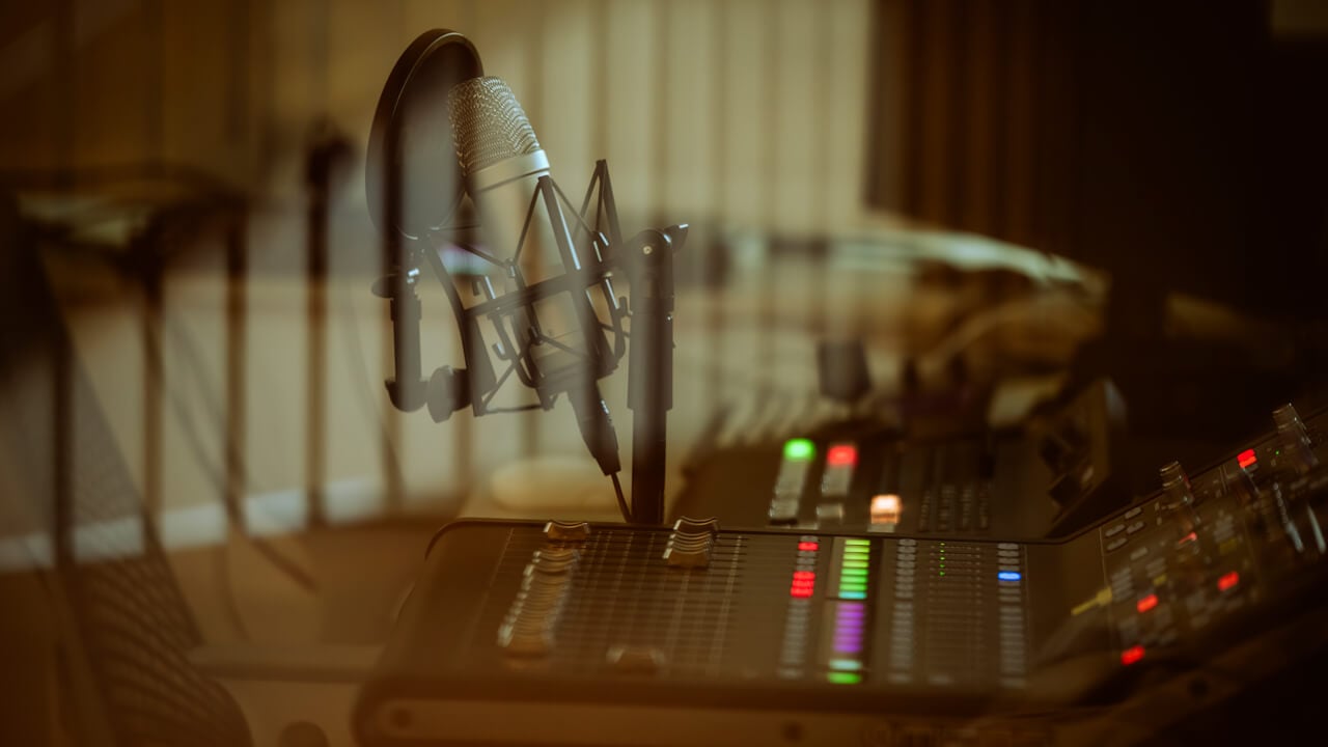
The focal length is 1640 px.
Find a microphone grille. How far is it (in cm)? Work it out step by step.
Position in the image: (488, 123)
Opposite edges: (468, 80), (503, 159)
Apparent size = √((503 − 468)² + (159 − 80)²) = 86 px
Physical size ≈ 5.1 cm
Depth = focal length × physical size ÷ apparent size = 1640 × 5.1 ÷ 86 = 97.3 cm
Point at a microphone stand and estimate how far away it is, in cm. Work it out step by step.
Position in the image: (651, 363)
Opposite edges: (645, 523), (654, 230)
Apparent size = √((654 − 645)² + (523 − 230)²) = 293 px
Physical size ≈ 17.8 cm
Depth = focal length × physical size ÷ apparent size = 1640 × 17.8 ÷ 293 = 99.6 cm
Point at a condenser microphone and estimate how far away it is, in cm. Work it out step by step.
Position in the image: (520, 240)
Opposite edges: (472, 80), (610, 473)
Apparent size = √((610 − 472)² + (473 − 80)²) = 417 px
Physical size ≈ 25.0 cm
Depth = focal length × physical size ÷ apparent size = 1640 × 25.0 ÷ 417 = 98.3 cm
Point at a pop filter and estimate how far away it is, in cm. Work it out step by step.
Position in the image: (417, 136)
Opposite edges: (402, 234), (439, 29)
Apparent size = √((439 − 402)² + (234 − 29)²) = 208 px
Physical size ≈ 12.0 cm
Depth = focal length × physical size ÷ apparent size = 1640 × 12.0 ÷ 208 = 94.6 cm
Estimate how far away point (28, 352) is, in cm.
111.9
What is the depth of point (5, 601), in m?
1.121
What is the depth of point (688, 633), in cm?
88.9
